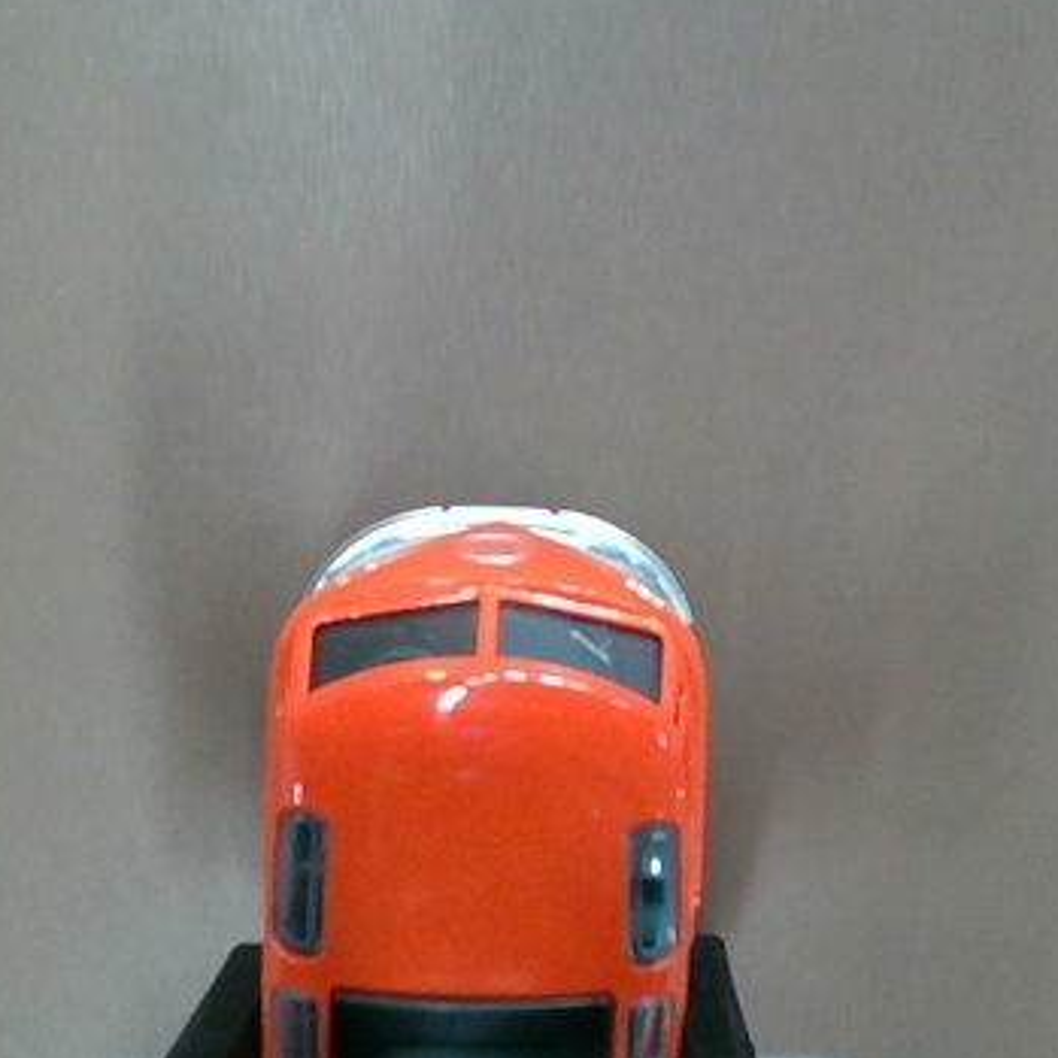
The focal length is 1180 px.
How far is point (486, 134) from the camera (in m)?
0.155
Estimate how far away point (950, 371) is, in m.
0.160
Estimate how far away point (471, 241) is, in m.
0.157
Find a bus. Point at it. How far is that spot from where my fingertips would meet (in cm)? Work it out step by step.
Where the fingertips would meet: pixel (478, 1000), depth ≈ 16.4 cm
Bus: pixel (486, 692), depth ≈ 11.1 cm
Forward = object depth - fingertip depth = 11.1 - 16.4 = -5.3 cm
Right of the fingertips ≈ 0.4 cm
Down from the fingertips ≈ -4.9 cm
Distance = √(forward² + right² + down²) = √((-5.3)² + 0.4² + (-4.9)²) = 7.2 cm
